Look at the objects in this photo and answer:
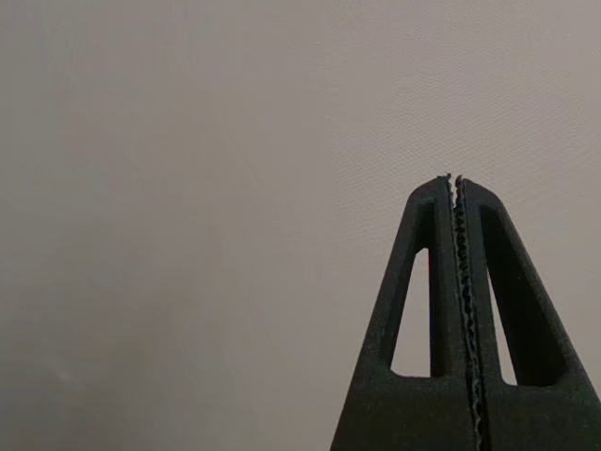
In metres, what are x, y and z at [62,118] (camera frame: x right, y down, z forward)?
(-0.162, -0.074, 0.447)

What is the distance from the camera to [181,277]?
0.540 m

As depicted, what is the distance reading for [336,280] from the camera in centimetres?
53.3

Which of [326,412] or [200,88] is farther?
[326,412]

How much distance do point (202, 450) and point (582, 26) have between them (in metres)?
0.605

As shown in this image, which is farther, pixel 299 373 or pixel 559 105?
pixel 299 373

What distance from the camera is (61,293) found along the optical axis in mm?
563

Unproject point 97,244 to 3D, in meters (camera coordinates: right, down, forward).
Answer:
(-0.163, 0.016, 0.522)

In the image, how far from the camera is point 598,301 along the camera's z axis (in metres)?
0.533

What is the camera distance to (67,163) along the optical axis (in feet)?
1.548

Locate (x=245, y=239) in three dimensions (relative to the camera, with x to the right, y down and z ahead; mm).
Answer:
(-44, 11, 508)

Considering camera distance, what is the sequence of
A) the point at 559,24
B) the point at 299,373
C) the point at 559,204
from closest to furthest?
1. the point at 559,24
2. the point at 559,204
3. the point at 299,373

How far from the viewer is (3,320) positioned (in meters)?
0.590

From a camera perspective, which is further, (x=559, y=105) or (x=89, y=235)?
(x=89, y=235)

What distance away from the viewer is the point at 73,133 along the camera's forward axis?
0.454 meters

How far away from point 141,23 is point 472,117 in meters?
0.228

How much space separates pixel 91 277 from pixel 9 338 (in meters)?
0.127

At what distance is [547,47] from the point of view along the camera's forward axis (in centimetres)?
37.9

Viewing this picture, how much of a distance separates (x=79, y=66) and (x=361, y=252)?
248mm

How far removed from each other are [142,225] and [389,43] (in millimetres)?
247

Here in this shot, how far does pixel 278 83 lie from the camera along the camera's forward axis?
41.5 cm

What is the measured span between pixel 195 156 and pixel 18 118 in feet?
0.393

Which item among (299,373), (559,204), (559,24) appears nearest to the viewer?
(559,24)
